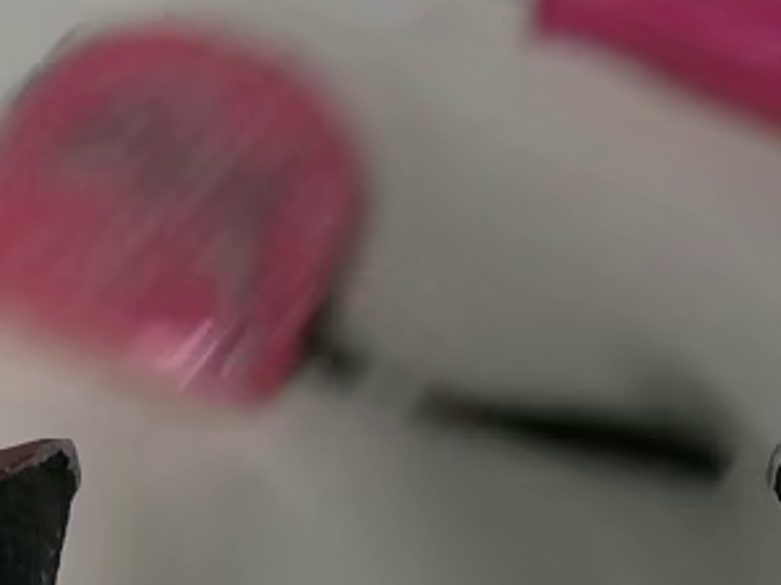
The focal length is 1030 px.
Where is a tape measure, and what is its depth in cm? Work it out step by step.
Pixel: (152, 215)
Endpoints: (99, 358), (196, 27)
Apparent span = sqrt((196 - 99)**2 + (358 - 27)**2) = 345 px
True span ~ 5.5 cm
Depth = focal length * true span / apparent span = 1030 * 5.5 / 345 = 16.4 cm
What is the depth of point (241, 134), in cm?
15.4
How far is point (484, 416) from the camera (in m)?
0.152
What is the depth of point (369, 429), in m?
0.152
